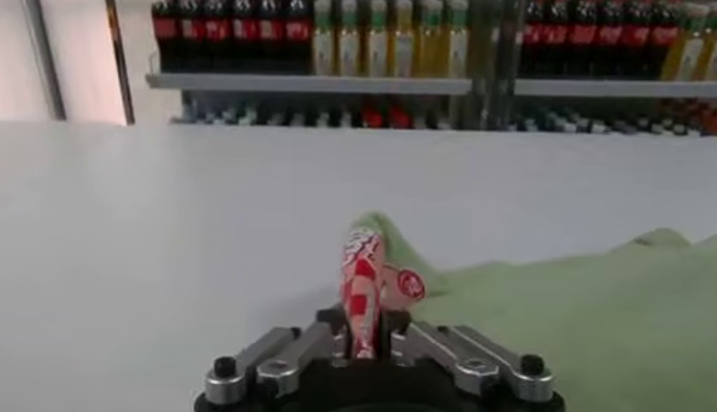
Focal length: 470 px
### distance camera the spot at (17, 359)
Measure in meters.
Approx. 0.236 m

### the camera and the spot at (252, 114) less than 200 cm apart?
Yep

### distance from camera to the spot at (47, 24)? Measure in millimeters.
Approx. 1730 mm

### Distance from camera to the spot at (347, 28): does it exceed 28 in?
Yep

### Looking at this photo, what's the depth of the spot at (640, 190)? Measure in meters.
Approx. 0.457 m

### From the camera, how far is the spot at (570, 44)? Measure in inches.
Approx. 49.2 in

